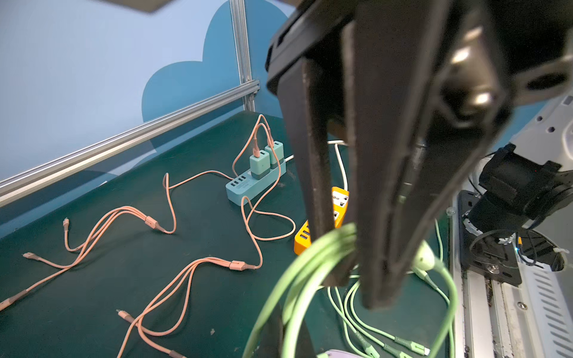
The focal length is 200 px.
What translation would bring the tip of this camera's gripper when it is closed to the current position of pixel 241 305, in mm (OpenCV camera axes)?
(-56, 92, 179)

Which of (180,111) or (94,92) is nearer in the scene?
(94,92)

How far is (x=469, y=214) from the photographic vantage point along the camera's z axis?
358 millimetres

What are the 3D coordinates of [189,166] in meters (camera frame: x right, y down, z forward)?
(-0.236, -0.064, 0.506)

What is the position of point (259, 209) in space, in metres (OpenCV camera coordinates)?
(-0.047, 0.029, 0.404)

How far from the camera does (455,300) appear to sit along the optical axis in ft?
0.87

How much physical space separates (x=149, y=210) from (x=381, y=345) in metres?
0.44

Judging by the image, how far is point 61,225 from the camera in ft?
1.24

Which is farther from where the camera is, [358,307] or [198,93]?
[198,93]

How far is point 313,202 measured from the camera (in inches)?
3.24

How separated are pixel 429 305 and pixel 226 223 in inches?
13.35

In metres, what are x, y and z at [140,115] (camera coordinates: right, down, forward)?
(-0.352, -0.182, 0.497)

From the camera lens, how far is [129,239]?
354 mm

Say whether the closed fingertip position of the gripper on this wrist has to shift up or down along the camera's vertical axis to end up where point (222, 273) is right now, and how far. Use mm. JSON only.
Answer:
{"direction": "down", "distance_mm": 63}

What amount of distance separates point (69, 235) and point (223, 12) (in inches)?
24.85

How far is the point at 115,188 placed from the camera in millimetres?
449

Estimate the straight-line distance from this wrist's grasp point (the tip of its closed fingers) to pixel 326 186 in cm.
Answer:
5.8

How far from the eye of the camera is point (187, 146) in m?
0.58

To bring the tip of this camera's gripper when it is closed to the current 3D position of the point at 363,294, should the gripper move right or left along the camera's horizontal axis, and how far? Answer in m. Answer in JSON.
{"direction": "right", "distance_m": 0.029}

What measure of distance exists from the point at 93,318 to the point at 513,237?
0.65m

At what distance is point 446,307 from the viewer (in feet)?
0.90

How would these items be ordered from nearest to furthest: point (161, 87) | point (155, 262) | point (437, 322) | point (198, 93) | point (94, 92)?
1. point (437, 322)
2. point (155, 262)
3. point (94, 92)
4. point (161, 87)
5. point (198, 93)

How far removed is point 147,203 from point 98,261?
126 millimetres

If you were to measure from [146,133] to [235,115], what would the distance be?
1.050ft

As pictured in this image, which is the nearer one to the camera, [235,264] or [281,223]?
[235,264]

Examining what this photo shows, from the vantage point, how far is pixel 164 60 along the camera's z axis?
1.632 feet

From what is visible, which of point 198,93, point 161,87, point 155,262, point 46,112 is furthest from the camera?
point 198,93
